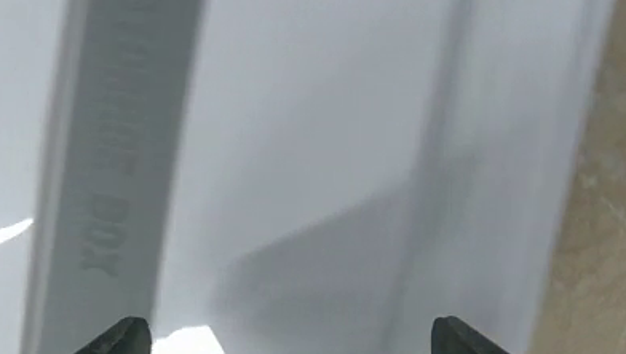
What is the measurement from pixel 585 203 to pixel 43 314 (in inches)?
8.79

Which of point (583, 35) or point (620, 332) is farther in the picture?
point (620, 332)

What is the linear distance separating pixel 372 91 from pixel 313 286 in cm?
4.8

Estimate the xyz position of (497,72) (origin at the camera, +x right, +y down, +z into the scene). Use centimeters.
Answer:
(4.1, -2.3, 15.9)

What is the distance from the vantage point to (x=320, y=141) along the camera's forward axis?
16.6cm

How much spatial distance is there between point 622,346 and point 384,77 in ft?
0.652

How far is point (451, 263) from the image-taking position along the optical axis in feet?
0.526

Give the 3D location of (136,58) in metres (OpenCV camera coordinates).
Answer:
(-0.044, -0.029, 0.176)

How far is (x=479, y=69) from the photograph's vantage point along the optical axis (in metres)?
0.160

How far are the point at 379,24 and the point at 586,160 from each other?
169mm

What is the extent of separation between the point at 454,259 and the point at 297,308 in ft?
0.128

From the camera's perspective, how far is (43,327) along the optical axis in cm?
18.1

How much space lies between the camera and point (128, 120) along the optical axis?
0.177 m

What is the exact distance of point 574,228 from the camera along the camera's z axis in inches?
11.77

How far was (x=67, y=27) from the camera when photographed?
180 mm

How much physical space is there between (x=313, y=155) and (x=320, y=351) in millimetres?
47

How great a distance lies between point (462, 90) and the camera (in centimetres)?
16.1

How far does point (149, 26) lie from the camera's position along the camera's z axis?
0.577 feet

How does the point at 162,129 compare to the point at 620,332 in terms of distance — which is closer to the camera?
the point at 162,129

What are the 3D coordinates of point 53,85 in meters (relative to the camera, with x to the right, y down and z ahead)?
(-0.067, -0.023, 0.181)

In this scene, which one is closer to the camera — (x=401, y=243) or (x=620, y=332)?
(x=401, y=243)
